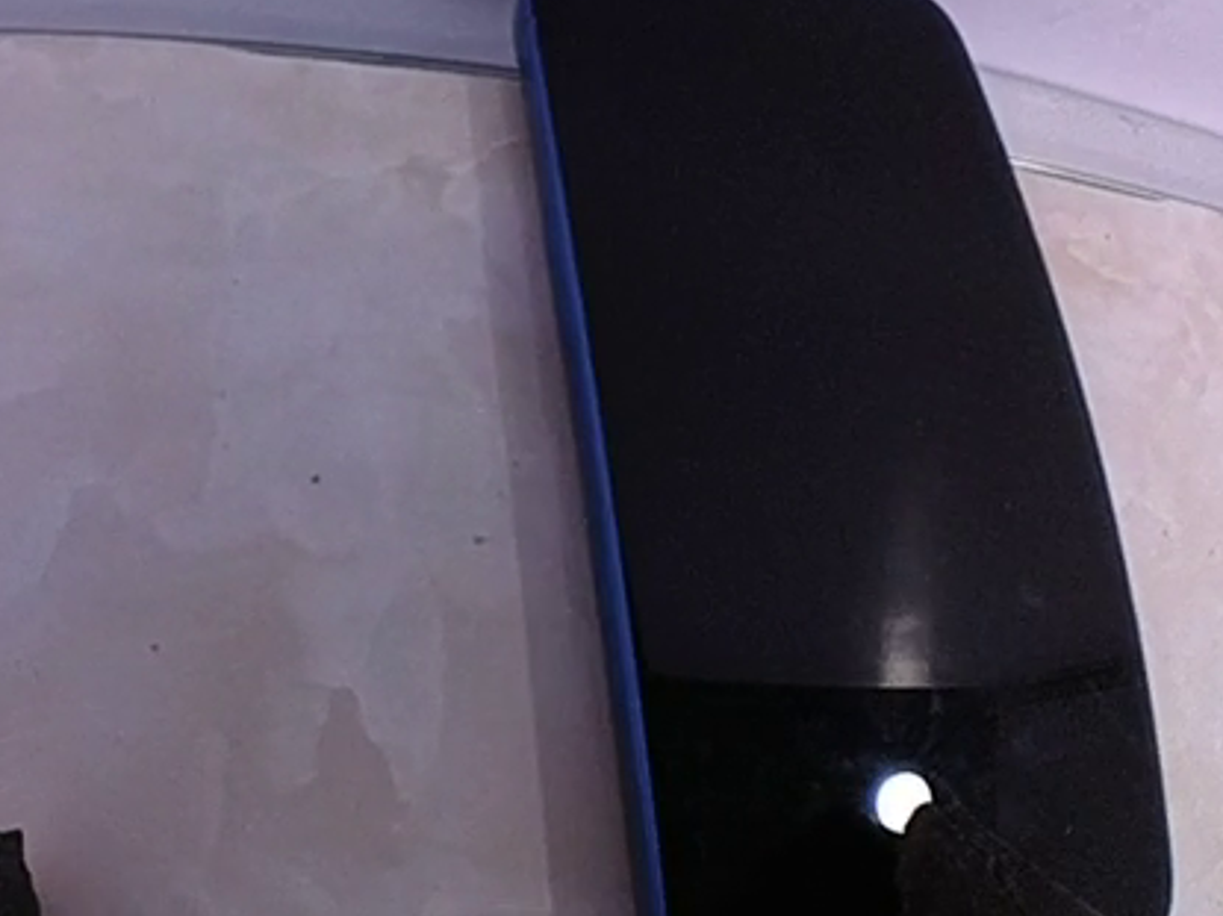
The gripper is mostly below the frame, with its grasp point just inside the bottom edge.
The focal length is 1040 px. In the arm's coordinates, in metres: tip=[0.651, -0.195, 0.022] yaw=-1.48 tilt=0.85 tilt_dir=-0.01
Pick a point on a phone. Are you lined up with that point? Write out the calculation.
Phone: pixel (838, 466)
Spot straight below the gripper: (460, 885)
Offset right in the image ≈ 0.043 m
Offset up in the image ≈ 0.044 m
Image right, in the arm's axes = (cos(yaw), sin(yaw)) = (cos(-1.48), sin(-1.48)) = (0.091, -0.996)
Image up, in the arm's axes = (-sin(yaw), cos(yaw)) = (0.996, 0.091)
Move = offset right × image right + offset up × image up = 0.043 × (0.091, -0.996) + 0.044 × (0.996, 0.091) = (0.048, -0.039) m
Target = tip + move = (0.651, -0.195) + (0.048, -0.039) = (0.699, -0.234) m
Distance to move = √(0.048² + (-0.039)²) = 0.062 m
Lined up (within 0.02 m)? 0.062 ≥ 0.02, so no
